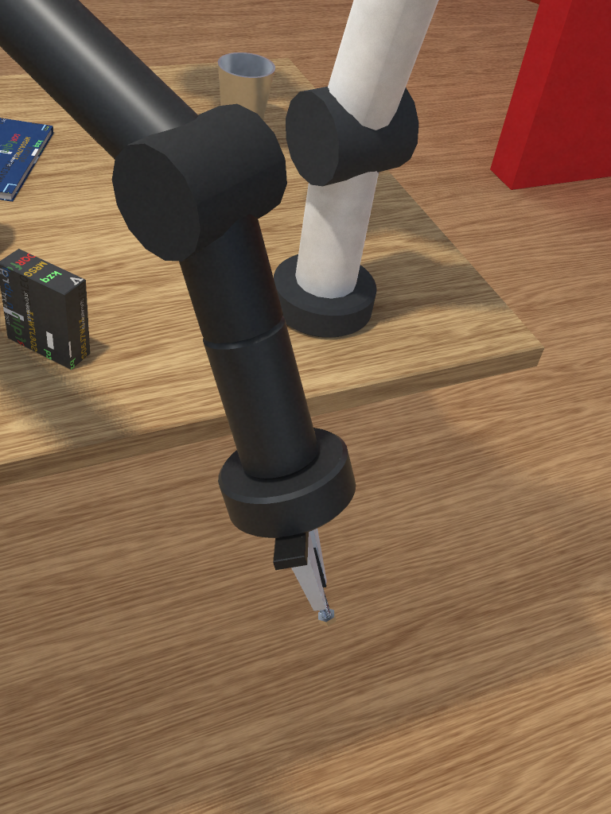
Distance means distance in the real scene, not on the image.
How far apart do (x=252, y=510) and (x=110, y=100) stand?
200 mm

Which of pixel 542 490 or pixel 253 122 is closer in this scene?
pixel 253 122

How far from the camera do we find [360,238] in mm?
831

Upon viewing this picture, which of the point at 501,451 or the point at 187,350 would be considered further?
the point at 501,451

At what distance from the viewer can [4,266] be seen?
29.86 inches

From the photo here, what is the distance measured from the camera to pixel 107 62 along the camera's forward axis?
1.260ft

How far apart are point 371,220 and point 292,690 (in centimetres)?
83.5

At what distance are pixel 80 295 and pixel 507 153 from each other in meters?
2.264

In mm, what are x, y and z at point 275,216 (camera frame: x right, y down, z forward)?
(-34, -218, 1020)

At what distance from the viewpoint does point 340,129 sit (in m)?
0.724

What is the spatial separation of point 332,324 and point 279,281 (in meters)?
0.068

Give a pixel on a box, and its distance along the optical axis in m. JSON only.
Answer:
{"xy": [44, 308], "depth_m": 0.765}

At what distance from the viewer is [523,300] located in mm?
2376

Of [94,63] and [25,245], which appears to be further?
[25,245]

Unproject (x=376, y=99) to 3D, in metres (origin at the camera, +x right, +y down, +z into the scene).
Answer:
(0.057, -0.247, 0.715)

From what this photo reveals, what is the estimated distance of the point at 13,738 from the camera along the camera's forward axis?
4.527ft

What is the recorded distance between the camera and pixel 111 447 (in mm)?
755

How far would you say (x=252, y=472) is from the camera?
448mm
